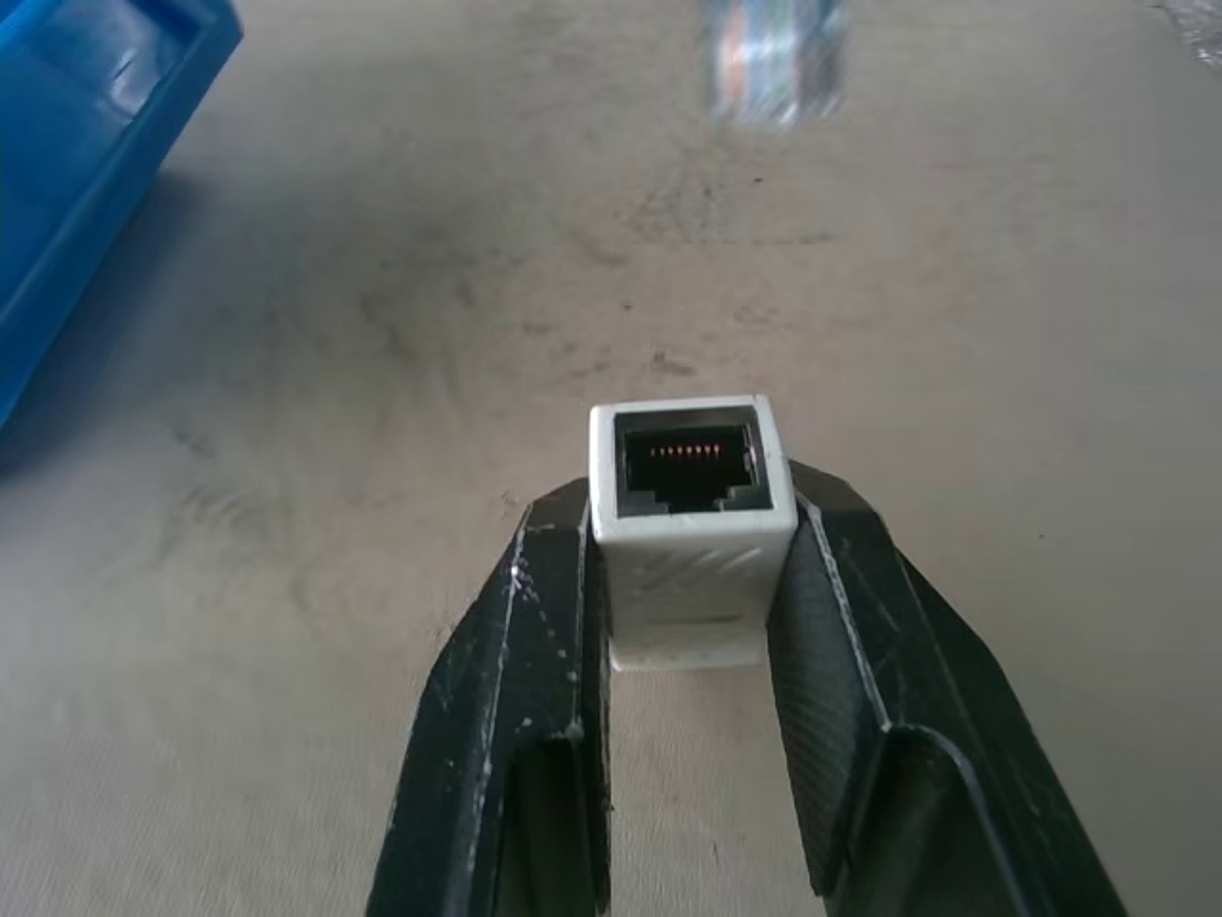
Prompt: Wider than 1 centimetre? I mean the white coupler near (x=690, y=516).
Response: yes

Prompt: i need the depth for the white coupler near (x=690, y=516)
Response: about 8.1 centimetres

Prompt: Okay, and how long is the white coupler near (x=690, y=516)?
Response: about 3.2 centimetres

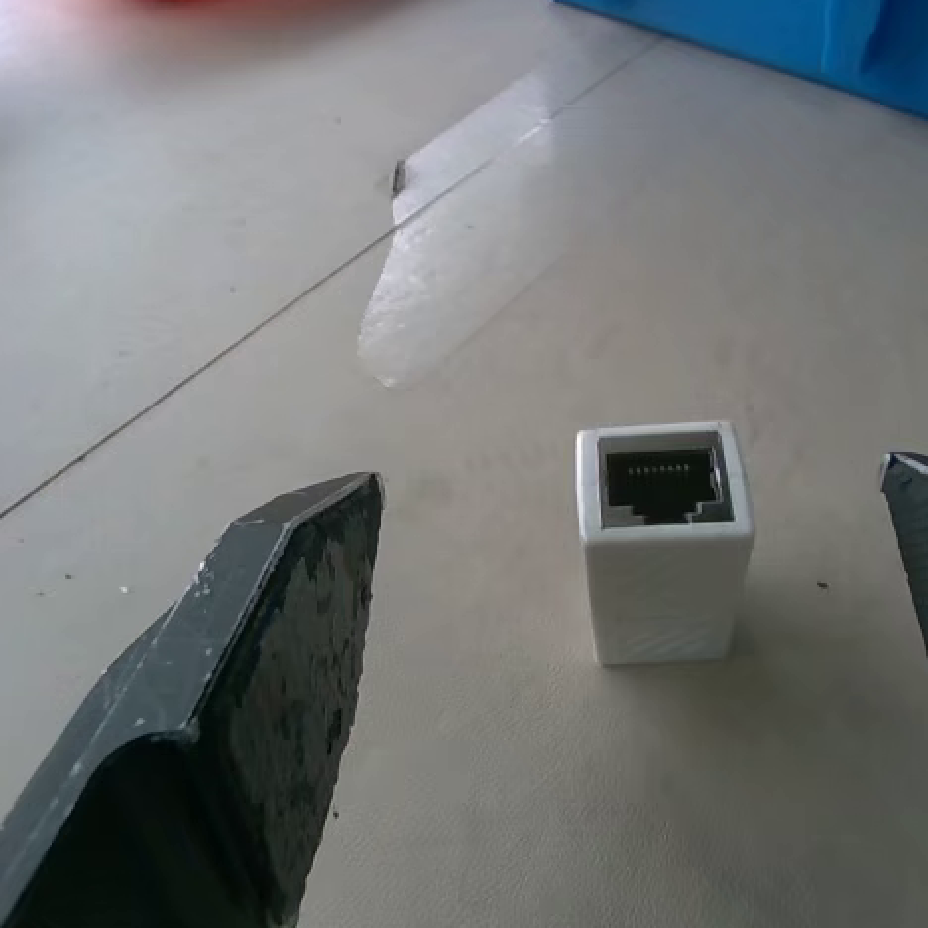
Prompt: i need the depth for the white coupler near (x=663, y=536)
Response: about 9.7 centimetres

